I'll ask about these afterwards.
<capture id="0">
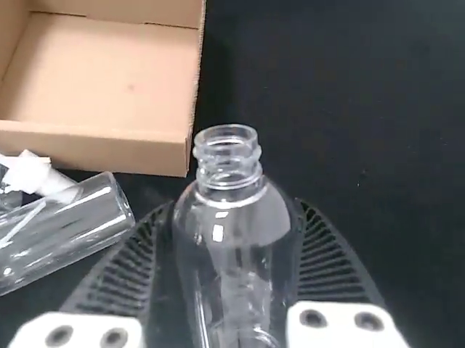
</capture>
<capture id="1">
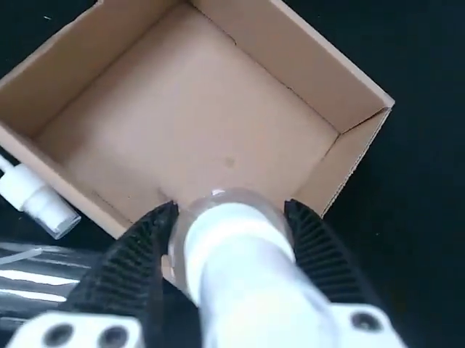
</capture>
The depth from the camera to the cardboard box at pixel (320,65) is 0.191 metres.
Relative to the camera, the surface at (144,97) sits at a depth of 0.209 metres.
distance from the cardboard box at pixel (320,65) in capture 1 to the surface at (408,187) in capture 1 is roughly 0.108 metres
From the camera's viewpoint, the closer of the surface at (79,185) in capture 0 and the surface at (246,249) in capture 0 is the surface at (246,249) in capture 0.
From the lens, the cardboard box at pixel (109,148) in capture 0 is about 0.195 metres away.
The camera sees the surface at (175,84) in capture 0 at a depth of 0.261 metres.
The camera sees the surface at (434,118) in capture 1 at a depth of 0.242 metres.
